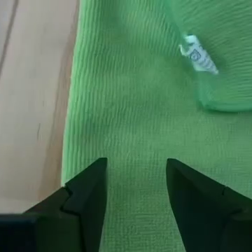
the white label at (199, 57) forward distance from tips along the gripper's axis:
3.7 cm
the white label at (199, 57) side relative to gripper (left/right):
right
